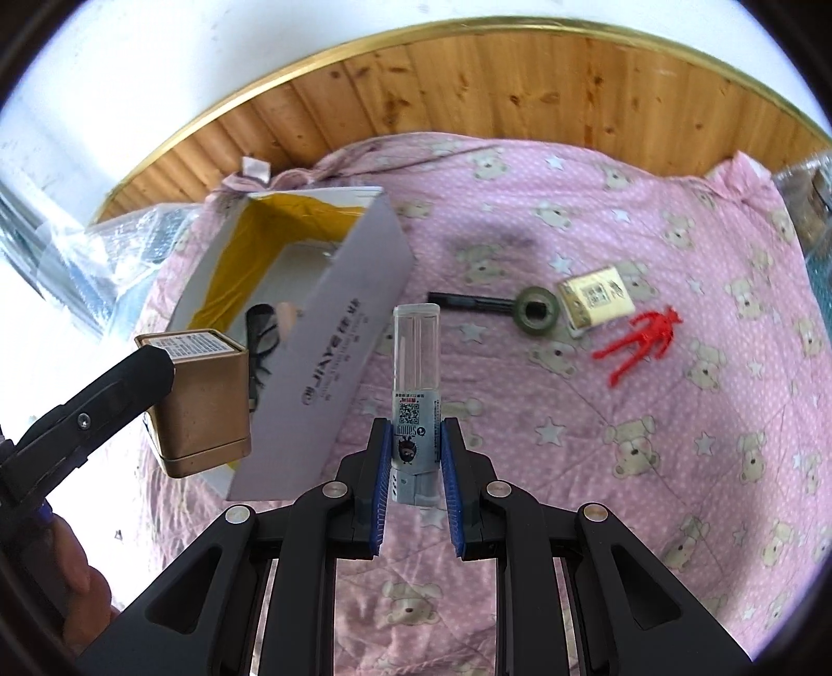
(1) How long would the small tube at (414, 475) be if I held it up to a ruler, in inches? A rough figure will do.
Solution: 3 in
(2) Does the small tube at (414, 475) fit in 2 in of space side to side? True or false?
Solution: True
